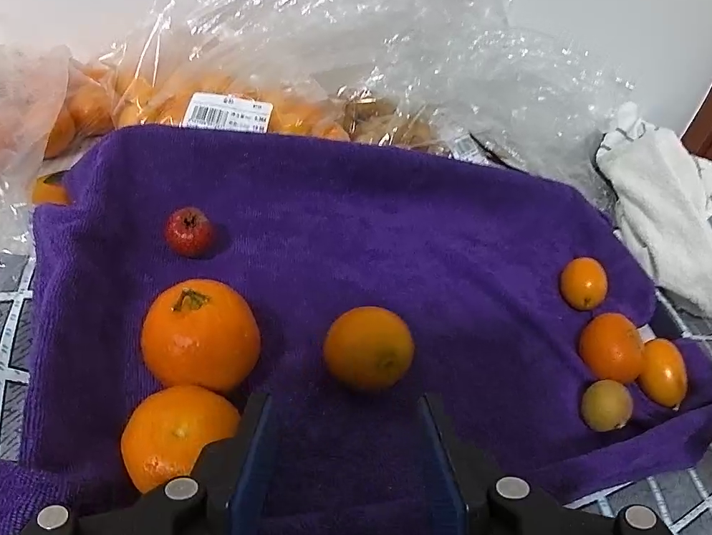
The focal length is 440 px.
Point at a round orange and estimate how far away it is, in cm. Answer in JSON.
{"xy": [368, 348], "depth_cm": 16.3}
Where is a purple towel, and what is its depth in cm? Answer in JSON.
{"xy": [390, 240], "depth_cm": 25.2}
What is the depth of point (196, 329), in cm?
13.7
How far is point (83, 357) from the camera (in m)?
0.130
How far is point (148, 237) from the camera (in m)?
0.197
